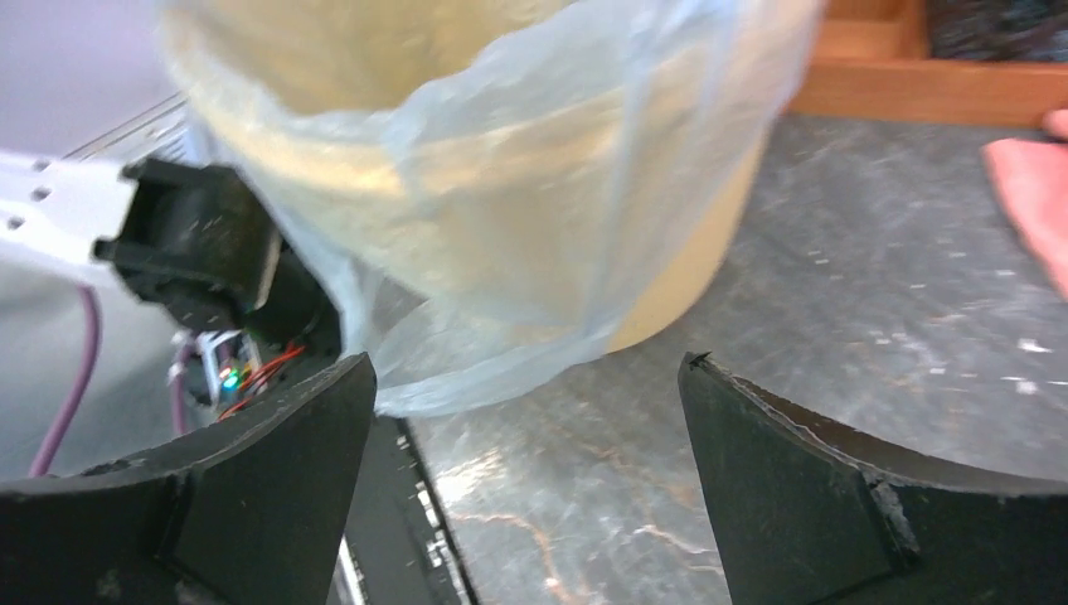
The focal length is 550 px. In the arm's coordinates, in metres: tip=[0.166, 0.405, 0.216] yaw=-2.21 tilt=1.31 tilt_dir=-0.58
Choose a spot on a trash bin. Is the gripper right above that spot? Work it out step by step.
Trash bin: pixel (495, 151)
Going straight down, the gripper lands at: (596, 465)
Offset right in the image ~ 0.001 m
Offset up in the image ~ 0.041 m
Image right, in the arm's axes = (cos(yaw), sin(yaw)) = (cos(-2.21), sin(-2.21)) = (-0.597, -0.803)
Image up, in the arm's axes = (-sin(yaw), cos(yaw)) = (0.803, -0.597)
Move = offset right * image right + offset up * image up = 0.001 * (-0.597, -0.803) + 0.041 * (0.803, -0.597) = (0.032, -0.025) m
Goal = tip + move = (0.166, 0.405) + (0.032, -0.025) = (0.198, 0.380) m
Distance to move = sqrt(0.032**2 + (-0.025)**2) = 0.041 m
Lined up (within 0.02 m)? 0.041 >= 0.02, so no
